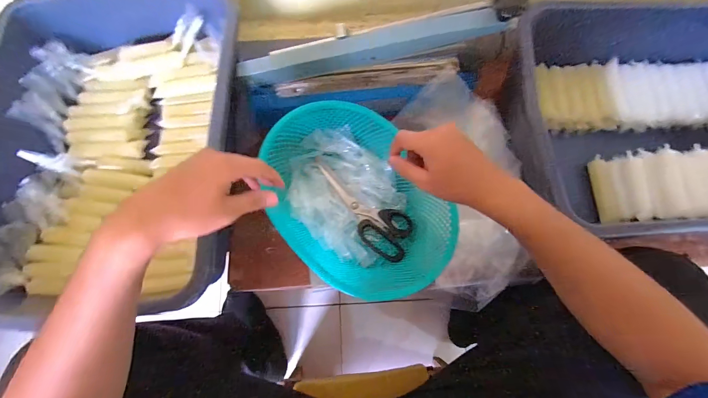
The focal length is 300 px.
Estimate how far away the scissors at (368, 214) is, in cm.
50.3
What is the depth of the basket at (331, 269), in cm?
46.6
